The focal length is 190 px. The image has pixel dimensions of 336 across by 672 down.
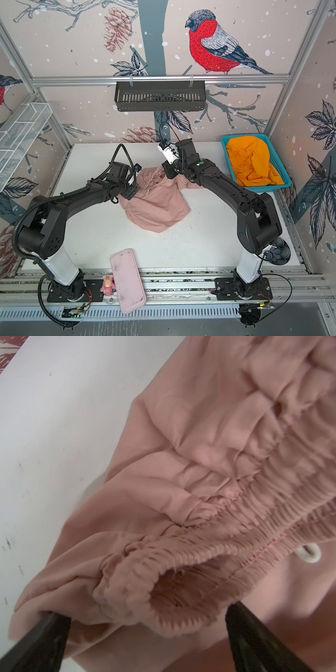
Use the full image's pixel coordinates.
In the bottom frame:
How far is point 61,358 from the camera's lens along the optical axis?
218 millimetres

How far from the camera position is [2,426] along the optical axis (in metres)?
0.234

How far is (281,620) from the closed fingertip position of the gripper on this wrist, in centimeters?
9.1

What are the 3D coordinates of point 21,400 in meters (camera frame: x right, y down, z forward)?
(-0.197, -0.131, 0.230)

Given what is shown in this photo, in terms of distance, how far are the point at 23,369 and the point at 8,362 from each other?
55 mm

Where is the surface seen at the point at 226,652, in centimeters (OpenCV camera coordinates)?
(3.8, 9.3, 13.4)

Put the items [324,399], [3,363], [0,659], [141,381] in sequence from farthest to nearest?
[3,363] > [141,381] > [324,399] > [0,659]

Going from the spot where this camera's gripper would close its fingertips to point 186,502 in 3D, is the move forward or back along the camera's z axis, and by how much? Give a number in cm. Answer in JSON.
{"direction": "forward", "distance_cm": 2.7}

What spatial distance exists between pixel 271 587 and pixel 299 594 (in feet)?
0.052

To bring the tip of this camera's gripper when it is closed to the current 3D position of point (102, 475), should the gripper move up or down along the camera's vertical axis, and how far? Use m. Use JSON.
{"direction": "up", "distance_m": 0.076}

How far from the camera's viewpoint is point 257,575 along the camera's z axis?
11.5 centimetres

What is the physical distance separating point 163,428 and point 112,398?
9.1 centimetres

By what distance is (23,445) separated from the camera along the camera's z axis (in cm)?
22.0

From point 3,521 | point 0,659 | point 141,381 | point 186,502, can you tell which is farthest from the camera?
point 3,521

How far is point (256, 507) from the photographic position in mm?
111

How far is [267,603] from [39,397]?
306mm

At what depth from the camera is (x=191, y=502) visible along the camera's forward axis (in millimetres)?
121

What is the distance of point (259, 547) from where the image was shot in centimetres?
11.3

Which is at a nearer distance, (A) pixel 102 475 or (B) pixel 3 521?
(A) pixel 102 475

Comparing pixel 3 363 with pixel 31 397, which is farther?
pixel 3 363

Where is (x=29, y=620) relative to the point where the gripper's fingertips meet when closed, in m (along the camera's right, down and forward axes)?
(-0.055, 0.004, -0.009)

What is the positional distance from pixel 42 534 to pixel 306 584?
236mm

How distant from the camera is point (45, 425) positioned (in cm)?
21.3

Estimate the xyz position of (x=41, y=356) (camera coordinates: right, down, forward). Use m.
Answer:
(-0.169, -0.183, 0.228)

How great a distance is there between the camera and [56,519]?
19.5 cm

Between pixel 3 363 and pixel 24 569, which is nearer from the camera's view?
pixel 24 569

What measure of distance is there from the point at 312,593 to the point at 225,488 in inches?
3.12
